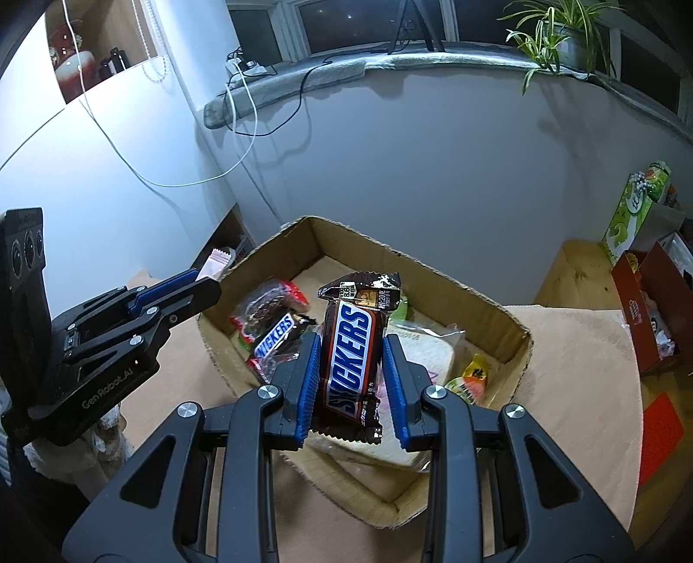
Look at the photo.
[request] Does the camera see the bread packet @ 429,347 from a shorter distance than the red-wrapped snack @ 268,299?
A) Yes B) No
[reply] A
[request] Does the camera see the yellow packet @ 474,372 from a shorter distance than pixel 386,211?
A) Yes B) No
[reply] A
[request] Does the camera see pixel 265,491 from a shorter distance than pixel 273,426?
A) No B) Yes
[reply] B
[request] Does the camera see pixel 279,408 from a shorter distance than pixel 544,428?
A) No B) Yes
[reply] B
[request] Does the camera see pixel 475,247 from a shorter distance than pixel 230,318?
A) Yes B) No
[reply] B
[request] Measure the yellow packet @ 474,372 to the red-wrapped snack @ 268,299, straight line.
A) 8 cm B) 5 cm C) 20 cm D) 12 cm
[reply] C
